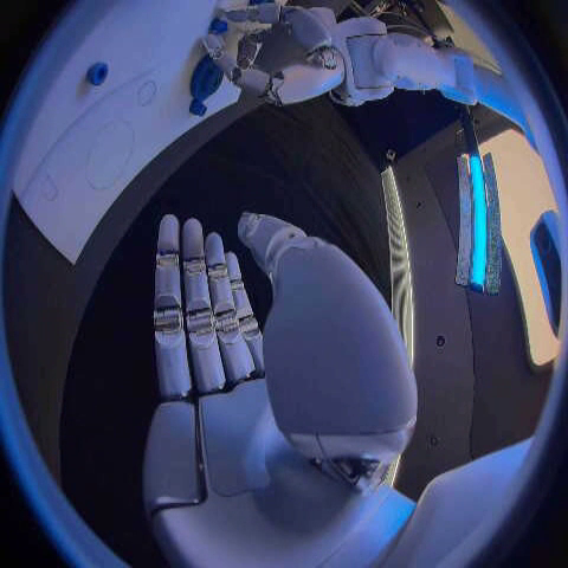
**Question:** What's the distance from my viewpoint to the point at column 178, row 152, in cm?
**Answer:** 20 cm

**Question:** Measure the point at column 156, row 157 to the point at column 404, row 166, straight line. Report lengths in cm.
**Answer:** 315 cm

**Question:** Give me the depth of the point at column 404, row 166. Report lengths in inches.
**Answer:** 74 in

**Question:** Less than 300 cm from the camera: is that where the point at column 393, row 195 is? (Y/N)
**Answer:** Y

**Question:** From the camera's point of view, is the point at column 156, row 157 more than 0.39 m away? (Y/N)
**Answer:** N

